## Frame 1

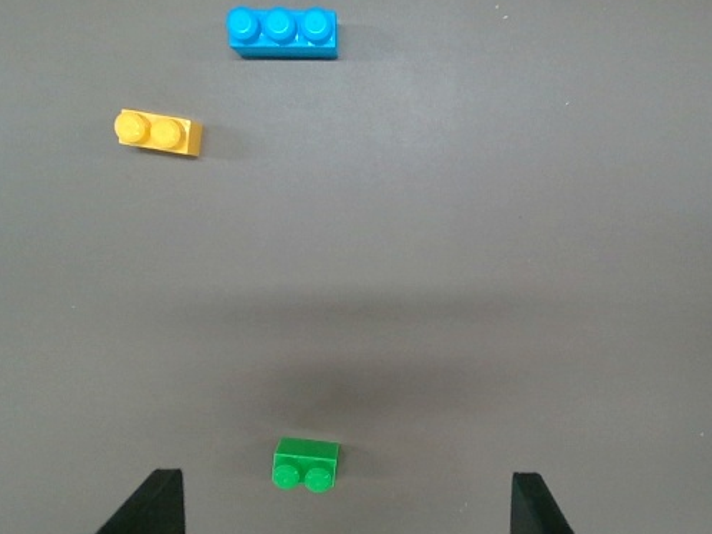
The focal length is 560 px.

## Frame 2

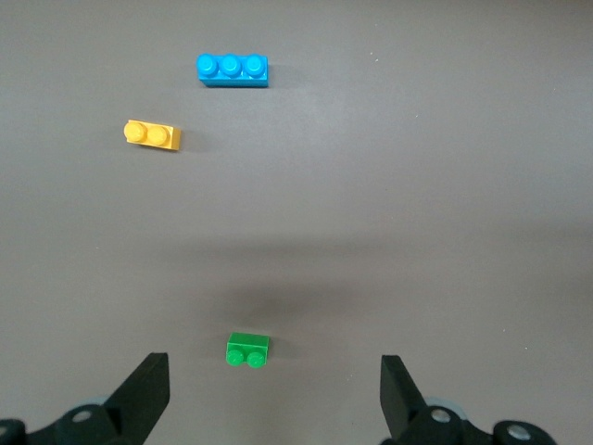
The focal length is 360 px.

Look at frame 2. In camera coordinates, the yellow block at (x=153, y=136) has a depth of 48.7 cm.
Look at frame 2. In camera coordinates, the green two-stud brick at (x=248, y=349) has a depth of 56.0 cm.
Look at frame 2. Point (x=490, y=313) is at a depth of 59.2 cm.
